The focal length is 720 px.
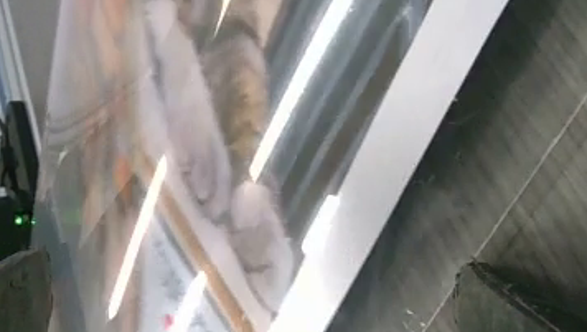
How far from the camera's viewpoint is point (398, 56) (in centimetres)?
15.5

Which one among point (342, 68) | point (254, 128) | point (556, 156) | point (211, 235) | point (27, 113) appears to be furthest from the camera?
point (27, 113)

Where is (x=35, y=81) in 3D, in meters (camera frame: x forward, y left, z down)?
(0.468, 0.172, -0.056)

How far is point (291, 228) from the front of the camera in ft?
0.628

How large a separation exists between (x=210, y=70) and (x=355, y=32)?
74 millimetres

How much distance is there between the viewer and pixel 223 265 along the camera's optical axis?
0.223m

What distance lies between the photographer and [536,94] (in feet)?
0.443

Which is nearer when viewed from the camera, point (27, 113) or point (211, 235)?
point (211, 235)

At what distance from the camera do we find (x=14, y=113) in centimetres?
48.8

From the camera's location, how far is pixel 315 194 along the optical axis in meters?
0.181

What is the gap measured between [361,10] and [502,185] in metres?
0.052

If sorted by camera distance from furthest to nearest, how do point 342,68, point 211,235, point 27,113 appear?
point 27,113 → point 211,235 → point 342,68

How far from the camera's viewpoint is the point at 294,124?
189mm

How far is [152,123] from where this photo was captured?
10.62 inches

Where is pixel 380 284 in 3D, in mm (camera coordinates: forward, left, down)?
(175, -21, 29)

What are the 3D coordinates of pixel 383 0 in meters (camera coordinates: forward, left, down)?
(0.158, -0.019, -0.036)

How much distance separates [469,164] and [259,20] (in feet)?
0.263

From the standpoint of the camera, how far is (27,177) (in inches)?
18.29

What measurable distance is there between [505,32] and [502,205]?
0.034m

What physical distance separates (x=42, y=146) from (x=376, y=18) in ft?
1.078

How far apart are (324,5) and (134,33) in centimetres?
13.1

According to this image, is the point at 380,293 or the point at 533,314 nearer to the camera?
the point at 533,314

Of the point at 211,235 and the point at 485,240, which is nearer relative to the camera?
the point at 485,240
